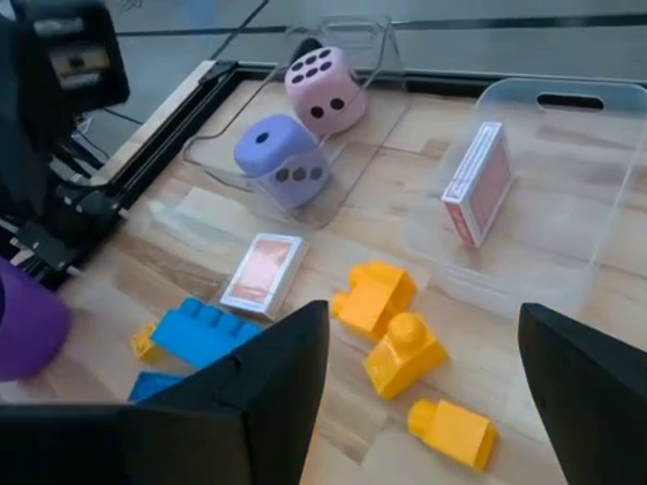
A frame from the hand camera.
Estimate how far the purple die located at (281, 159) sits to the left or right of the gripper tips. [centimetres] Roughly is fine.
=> 12 left
